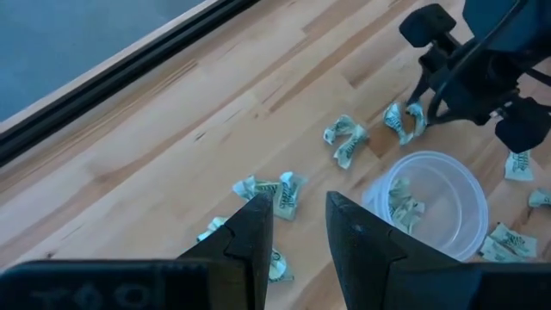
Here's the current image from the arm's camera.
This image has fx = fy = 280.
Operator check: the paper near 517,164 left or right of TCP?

right

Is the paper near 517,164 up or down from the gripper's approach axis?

down

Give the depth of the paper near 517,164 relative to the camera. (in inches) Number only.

14.7

